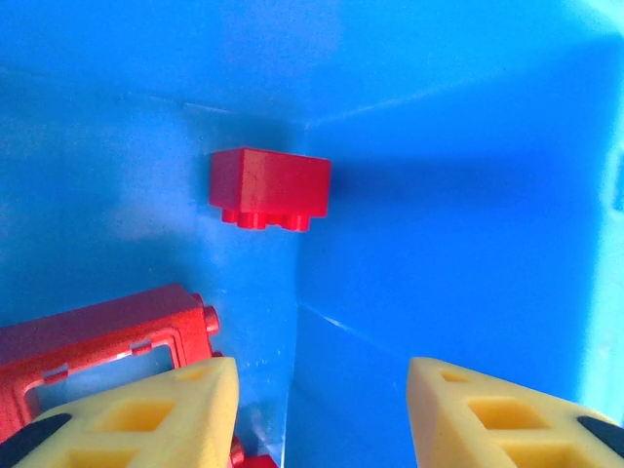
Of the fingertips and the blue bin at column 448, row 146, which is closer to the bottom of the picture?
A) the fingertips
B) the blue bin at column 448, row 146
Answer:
A
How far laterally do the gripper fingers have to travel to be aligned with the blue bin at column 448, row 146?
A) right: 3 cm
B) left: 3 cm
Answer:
A
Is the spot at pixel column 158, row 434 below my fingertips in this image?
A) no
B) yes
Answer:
B
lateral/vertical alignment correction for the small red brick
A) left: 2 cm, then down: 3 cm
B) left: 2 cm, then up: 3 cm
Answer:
B
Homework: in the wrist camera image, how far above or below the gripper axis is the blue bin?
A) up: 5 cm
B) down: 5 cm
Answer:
A
